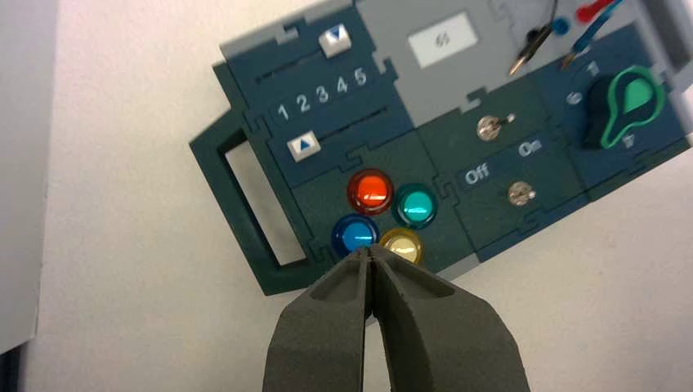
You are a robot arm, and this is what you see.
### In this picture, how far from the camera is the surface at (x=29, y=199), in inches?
~11.5 in

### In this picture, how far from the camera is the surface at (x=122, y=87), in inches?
~12.5 in

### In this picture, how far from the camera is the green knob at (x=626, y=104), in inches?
~9.8 in

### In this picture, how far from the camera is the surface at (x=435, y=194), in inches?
~10.1 in

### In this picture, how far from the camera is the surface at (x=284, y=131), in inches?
~9.6 in

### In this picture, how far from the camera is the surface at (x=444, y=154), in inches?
~10.1 in

